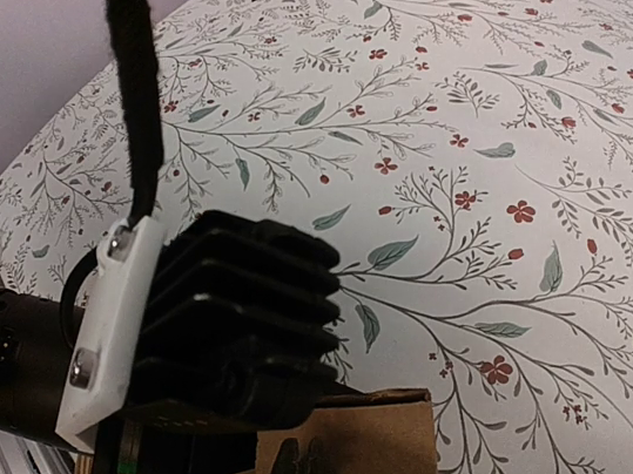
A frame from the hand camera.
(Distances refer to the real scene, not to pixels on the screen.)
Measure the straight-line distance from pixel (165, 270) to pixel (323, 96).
282 mm
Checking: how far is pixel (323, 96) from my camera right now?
315 mm
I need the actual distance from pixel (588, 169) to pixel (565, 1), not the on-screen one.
250 mm
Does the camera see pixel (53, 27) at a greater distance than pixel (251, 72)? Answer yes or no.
yes
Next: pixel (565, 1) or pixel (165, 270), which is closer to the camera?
pixel (165, 270)
